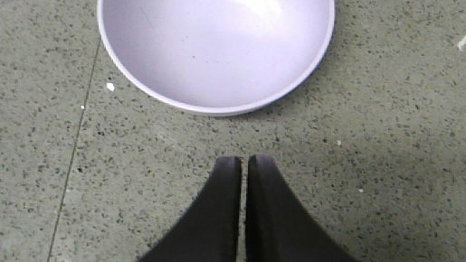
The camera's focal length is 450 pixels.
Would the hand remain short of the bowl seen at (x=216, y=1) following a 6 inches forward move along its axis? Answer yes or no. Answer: Yes.
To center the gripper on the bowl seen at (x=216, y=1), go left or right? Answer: Left, as far as I can tell.
